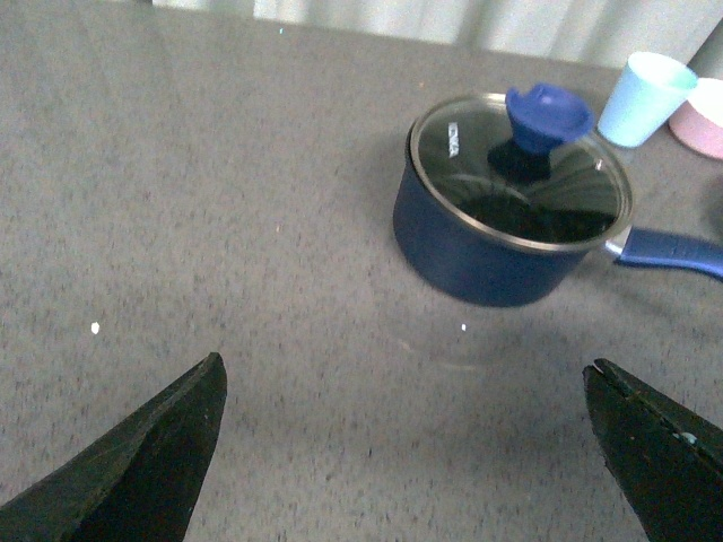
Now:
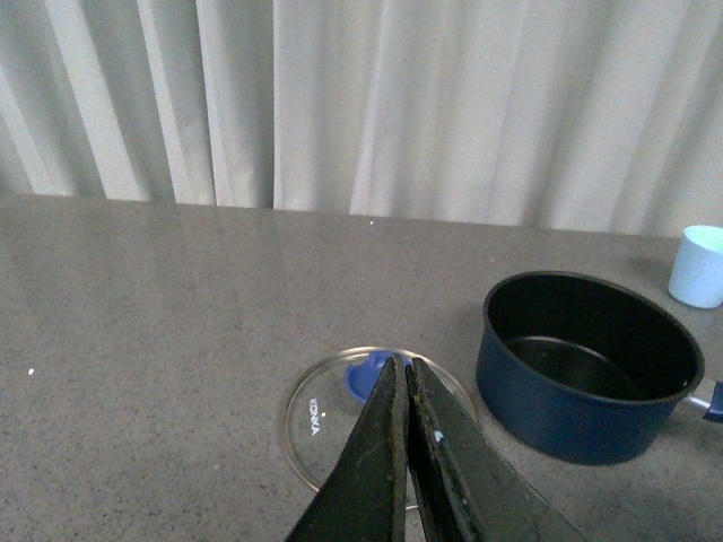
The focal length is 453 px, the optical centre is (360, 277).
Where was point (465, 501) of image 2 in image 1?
on the gripper
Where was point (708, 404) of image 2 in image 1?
[621, 250]
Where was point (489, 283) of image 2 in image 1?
[415, 113]
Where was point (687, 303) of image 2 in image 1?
[612, 140]
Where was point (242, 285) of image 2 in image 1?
[115, 107]
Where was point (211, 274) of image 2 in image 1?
[73, 92]
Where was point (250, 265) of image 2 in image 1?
[125, 81]
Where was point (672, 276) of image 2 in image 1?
[605, 110]
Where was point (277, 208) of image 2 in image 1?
[157, 4]
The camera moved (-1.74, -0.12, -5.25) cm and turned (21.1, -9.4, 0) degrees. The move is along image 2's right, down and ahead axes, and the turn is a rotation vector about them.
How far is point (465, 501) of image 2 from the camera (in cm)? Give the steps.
In image 1: it moves with the camera, so can't triangulate
Depth by eye: about 6.0 cm
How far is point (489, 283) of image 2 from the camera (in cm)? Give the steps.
In image 1: (415, 113)
Lens distortion: small
Without the rotation = (415, 113) rotated by (-21.1, 9.4, 0) degrees = (488, 284)
Shift in x = 488 - 489 = -1 px, too small to triangulate
Depth by eye: about 57.9 cm
